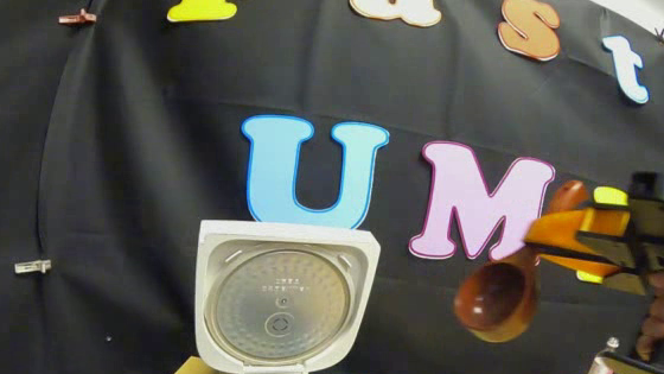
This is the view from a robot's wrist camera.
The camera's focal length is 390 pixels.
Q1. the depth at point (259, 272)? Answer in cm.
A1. About 44.8 cm.

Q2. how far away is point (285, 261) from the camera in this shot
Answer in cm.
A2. About 45.5 cm.

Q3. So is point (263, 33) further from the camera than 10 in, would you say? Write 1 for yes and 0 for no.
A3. 1

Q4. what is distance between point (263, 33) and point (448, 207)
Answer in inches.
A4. About 24.8 in.

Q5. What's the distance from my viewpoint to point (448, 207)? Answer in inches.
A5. About 33.2 in.

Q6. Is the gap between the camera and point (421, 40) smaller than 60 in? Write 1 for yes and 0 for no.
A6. 1

